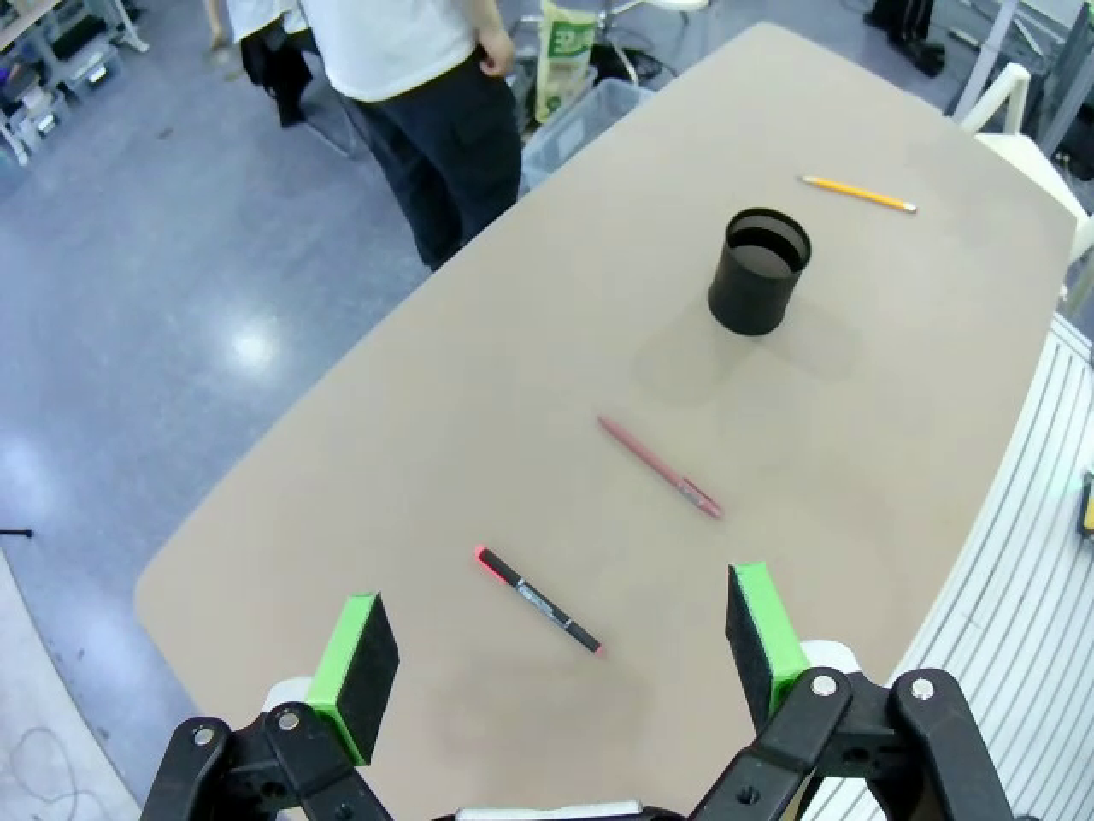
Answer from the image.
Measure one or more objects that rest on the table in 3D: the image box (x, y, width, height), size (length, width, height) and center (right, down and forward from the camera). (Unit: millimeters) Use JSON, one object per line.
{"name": "black pencil cup", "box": [708, 209, 104, 126], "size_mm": [91, 81, 99], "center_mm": [203, -130, 566]}

